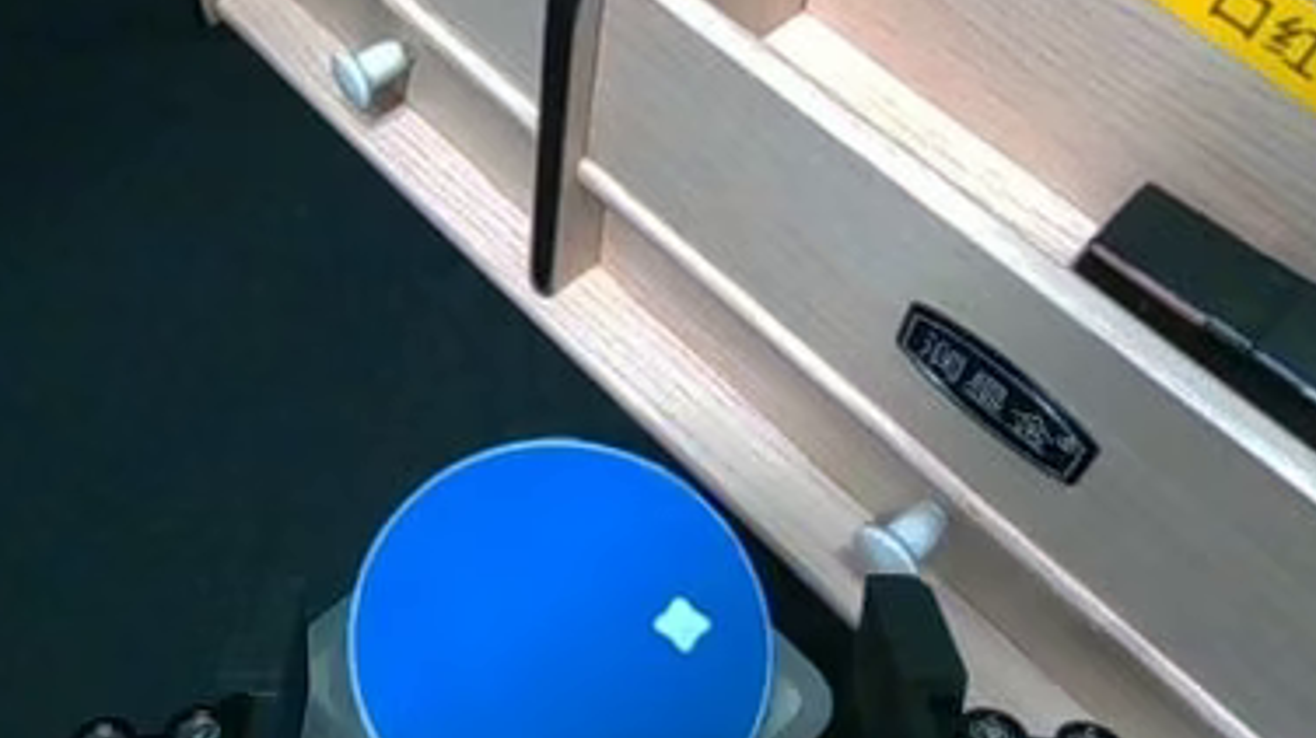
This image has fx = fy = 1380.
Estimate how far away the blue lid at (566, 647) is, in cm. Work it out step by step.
Actual span ≈ 5.2 cm
Edge pixels: (351, 647), (771, 647)
Span in pixels = 771 - 351 = 420 px
Distance = focal length * actual span / span in pixels = 1380 * 5.2 / 420 = 17.1 cm
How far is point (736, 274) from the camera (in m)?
0.217
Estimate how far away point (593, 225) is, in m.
0.254
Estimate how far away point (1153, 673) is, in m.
0.184
